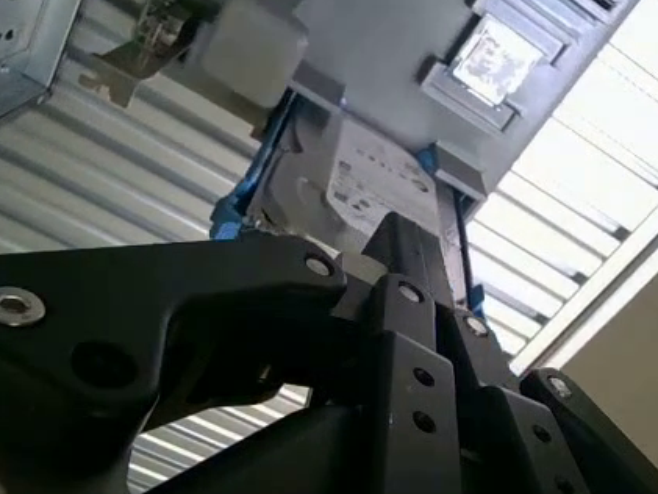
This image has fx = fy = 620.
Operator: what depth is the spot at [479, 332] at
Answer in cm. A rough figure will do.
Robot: 12
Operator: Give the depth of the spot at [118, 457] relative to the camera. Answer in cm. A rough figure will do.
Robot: 7
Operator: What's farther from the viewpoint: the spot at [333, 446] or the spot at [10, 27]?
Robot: spot at [10, 27]
